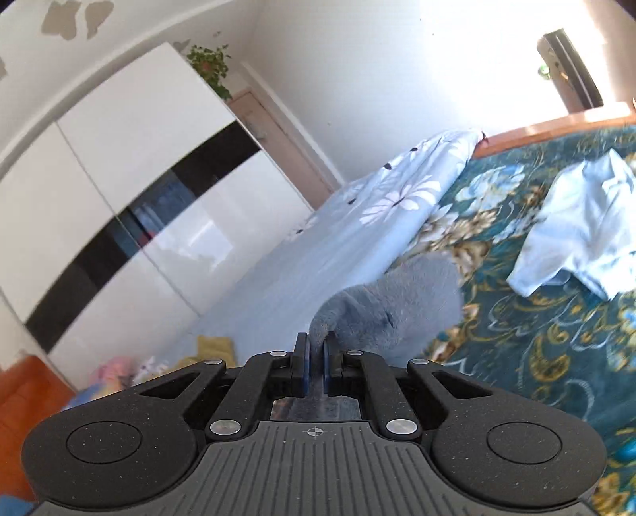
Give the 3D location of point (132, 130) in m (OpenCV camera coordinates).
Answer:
(-1.202, -0.941, 1.538)

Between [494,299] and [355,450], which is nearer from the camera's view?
[355,450]

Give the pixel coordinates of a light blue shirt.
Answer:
(584, 222)

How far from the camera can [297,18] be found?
75.40 inches

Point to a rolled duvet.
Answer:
(338,246)

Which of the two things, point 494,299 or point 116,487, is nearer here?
point 116,487

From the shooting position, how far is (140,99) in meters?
1.530

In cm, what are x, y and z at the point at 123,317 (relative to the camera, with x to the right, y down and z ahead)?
(-120.0, 28.1, 158.0)

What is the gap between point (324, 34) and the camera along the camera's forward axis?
1.928m

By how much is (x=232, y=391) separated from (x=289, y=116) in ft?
12.175

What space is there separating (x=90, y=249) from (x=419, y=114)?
254.6 centimetres

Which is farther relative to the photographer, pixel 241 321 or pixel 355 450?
pixel 241 321

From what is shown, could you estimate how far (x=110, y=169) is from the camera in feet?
4.945

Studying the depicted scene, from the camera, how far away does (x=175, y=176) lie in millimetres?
1682

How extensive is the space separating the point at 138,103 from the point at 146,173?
1.785 feet

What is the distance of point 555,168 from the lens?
413 mm

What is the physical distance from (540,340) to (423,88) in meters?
2.172

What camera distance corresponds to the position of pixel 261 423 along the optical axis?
0.194 feet

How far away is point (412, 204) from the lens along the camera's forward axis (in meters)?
0.656
